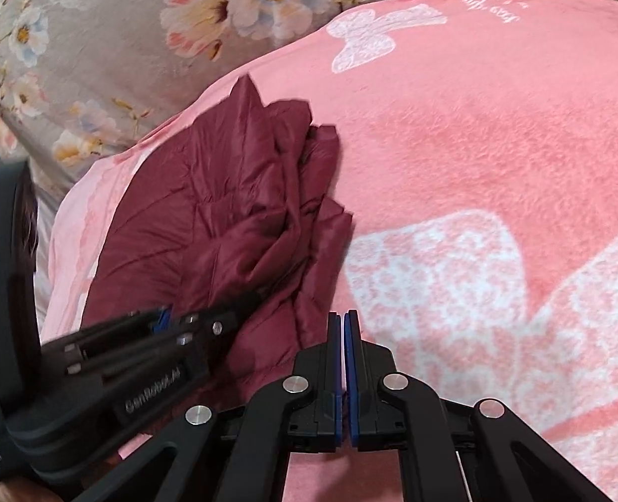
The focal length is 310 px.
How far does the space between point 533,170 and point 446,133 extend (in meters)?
0.09

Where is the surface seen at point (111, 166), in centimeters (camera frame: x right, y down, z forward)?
(-58.8, -24.2, 74.9)

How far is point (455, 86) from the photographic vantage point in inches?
9.84

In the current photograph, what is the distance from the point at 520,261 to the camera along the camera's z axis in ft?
0.45

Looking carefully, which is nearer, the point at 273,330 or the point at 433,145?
the point at 273,330

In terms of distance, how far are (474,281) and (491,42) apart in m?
0.33

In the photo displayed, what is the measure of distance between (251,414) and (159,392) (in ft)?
0.14

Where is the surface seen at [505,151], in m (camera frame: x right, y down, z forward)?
(0.137, -0.070, 0.177)

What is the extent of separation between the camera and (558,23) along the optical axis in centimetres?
22.5

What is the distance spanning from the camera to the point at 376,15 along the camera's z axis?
1.564 ft

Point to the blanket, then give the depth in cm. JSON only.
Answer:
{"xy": [485, 135], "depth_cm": 19.7}

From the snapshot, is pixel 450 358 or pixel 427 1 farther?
pixel 427 1

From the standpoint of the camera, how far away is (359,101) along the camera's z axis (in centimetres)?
32.3

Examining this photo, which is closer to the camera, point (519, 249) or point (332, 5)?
point (519, 249)

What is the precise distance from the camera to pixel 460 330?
0.458 feet

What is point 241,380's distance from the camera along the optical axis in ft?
0.50

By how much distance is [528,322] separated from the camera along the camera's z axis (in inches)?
4.67

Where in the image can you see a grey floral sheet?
(111, 11)

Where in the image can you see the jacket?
(236, 210)

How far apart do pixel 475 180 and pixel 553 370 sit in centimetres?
13.0
